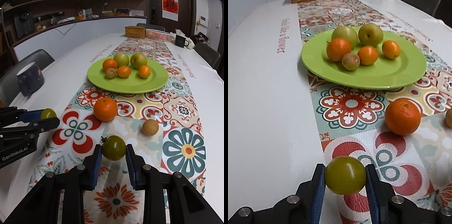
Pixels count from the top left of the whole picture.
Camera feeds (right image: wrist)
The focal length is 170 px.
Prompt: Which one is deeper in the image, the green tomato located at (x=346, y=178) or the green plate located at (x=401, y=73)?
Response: the green plate

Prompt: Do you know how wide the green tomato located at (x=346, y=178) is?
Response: 2.7 centimetres

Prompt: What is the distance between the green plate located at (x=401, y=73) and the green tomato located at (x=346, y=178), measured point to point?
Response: 19.1 centimetres

